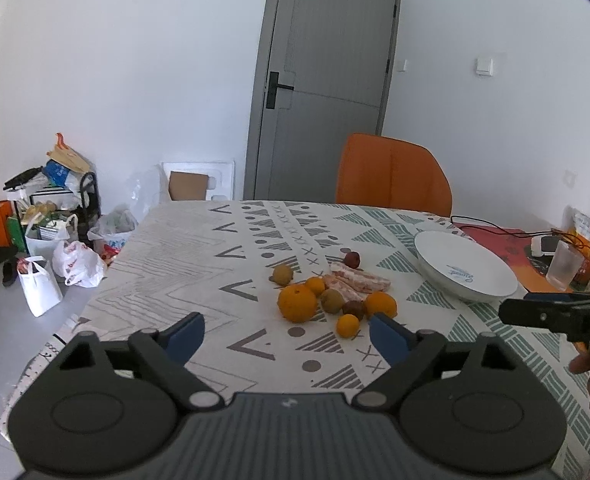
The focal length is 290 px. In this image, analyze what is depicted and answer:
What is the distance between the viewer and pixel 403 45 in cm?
144.5

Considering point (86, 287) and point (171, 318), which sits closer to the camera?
point (171, 318)

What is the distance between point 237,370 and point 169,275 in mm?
166

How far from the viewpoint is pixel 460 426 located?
0.044 m

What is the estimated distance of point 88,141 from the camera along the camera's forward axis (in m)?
1.377

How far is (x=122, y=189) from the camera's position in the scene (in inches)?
62.19

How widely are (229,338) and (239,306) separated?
0.049 metres

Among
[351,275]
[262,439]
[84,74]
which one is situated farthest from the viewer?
[84,74]

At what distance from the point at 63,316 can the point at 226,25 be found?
181.2 centimetres

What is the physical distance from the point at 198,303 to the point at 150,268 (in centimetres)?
9.7

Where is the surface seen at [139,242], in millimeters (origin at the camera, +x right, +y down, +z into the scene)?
(-239, 3, 396)

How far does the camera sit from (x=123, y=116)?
138.6 cm

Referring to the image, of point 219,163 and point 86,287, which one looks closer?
point 86,287

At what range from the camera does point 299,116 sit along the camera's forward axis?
1.658 m

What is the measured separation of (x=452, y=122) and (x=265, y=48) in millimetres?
1119

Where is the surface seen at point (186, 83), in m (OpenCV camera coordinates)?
(-0.631, -0.923, 1.408)

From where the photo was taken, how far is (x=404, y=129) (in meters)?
1.569

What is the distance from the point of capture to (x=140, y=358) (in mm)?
73

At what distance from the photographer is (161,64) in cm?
130.9

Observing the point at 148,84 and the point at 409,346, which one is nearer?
the point at 409,346

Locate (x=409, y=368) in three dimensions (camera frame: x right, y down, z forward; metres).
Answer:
(0.033, 0.036, 0.071)

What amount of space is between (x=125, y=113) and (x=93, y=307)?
1.615 m

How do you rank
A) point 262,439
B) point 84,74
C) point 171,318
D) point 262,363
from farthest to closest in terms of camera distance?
1. point 84,74
2. point 171,318
3. point 262,363
4. point 262,439
